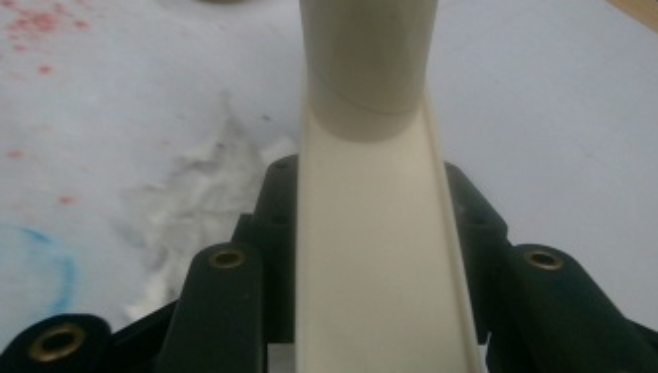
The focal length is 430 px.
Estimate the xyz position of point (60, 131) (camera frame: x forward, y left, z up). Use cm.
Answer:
(16.8, 10.6, 2.2)

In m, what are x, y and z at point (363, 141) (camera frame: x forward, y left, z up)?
(0.092, -0.007, 0.010)

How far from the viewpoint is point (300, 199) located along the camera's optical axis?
0.276 feet

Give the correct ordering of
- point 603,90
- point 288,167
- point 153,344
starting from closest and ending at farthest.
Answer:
point 153,344 < point 288,167 < point 603,90

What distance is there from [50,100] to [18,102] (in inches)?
0.45

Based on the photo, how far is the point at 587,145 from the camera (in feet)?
0.725

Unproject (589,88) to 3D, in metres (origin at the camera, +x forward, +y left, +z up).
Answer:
(0.248, -0.151, 0.057)

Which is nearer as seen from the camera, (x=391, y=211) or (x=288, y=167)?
(x=391, y=211)

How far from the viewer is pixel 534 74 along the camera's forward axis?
0.246 m

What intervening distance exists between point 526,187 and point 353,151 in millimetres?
137

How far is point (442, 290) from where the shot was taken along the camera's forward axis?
0.073m

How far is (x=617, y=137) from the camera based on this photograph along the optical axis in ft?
0.750

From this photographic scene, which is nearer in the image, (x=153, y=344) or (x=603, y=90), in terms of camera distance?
(x=153, y=344)

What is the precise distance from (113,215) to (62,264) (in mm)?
23

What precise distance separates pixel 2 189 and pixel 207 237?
2.96 inches

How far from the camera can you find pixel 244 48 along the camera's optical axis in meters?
0.213

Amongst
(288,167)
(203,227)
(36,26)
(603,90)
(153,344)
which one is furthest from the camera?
(603,90)

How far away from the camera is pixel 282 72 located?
20.9cm

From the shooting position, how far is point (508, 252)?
0.243 feet

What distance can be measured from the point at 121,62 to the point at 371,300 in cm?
17.5

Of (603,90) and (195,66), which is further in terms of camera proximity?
(603,90)

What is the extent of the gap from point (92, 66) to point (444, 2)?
0.206 metres

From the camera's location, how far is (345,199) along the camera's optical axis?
0.274 feet
